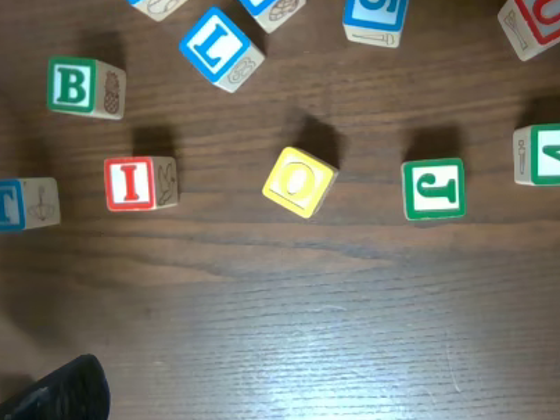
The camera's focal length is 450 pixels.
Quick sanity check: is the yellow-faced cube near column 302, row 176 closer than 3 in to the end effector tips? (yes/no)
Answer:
no
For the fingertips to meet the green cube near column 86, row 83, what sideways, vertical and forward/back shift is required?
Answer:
5.2 in left, 1.4 in up, 7.2 in forward
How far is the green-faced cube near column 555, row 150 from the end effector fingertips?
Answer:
7.1 in
